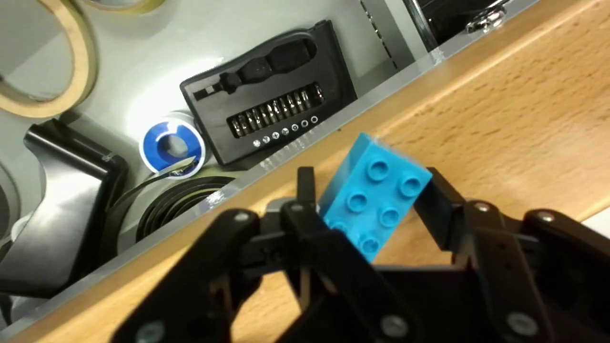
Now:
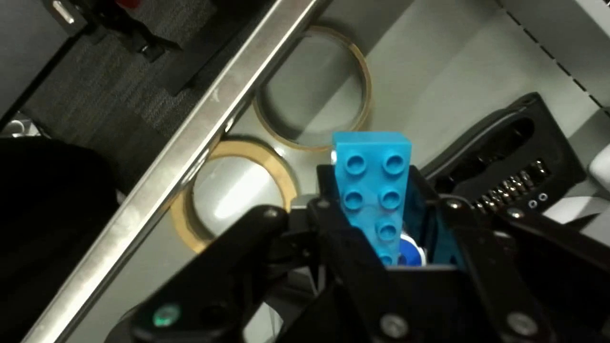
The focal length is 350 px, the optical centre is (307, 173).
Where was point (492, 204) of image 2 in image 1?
[271, 114]
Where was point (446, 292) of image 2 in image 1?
on the gripper
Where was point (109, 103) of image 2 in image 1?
out of view
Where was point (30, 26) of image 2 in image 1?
out of view
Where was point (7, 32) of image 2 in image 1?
out of view
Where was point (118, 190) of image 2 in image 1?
hidden
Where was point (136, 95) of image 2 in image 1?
out of view
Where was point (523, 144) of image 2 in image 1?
[306, 64]
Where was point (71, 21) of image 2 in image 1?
out of view
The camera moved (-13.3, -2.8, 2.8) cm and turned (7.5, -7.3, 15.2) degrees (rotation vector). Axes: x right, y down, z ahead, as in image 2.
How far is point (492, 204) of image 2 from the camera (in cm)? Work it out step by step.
In image 1: (271, 114)
Lens distortion: small
With the camera's turn undone = (271, 114) rotated by (-7.5, 7.3, -15.2) degrees = (307, 166)
Parallax in x = 307 - 492 = -185 px
Pixels from centre = 307 - 307 = 0 px
Depth = (focal length * move right - pixels from centre * move ahead) / parallax = (350 * (-13.3) - 0 * 2.8) / (-185) = (-4655 - 0) / (-185) = -4655 / (-185) = 25.2 cm
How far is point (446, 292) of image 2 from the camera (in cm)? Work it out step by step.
In image 1: it moves with the camera, so can't triangulate
Depth ≈ 8.6 cm
